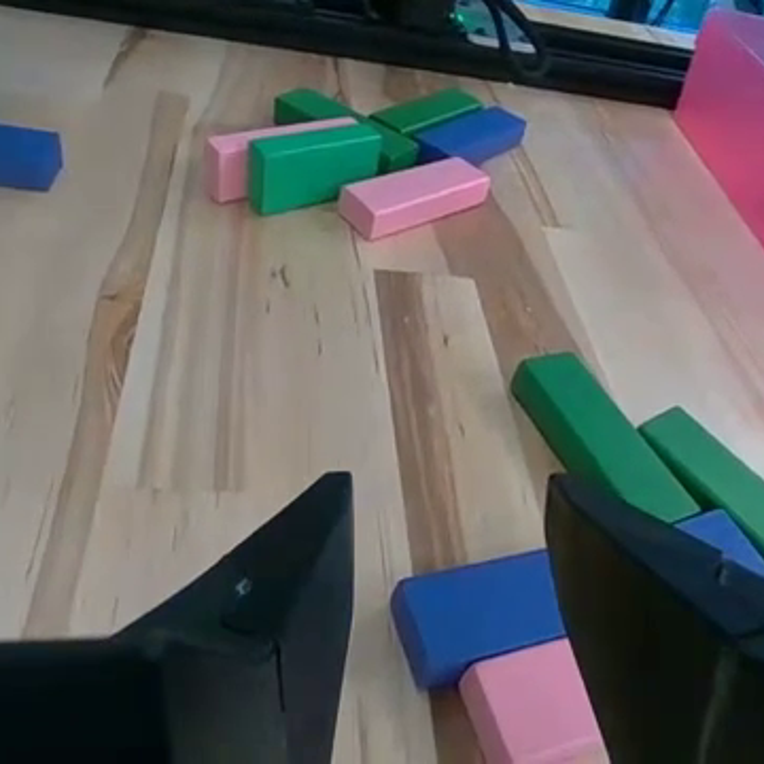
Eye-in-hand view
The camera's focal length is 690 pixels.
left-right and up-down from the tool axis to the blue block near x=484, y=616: 0.01 m right, 0.06 m down.
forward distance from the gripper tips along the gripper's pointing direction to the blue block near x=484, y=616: 0.05 m.
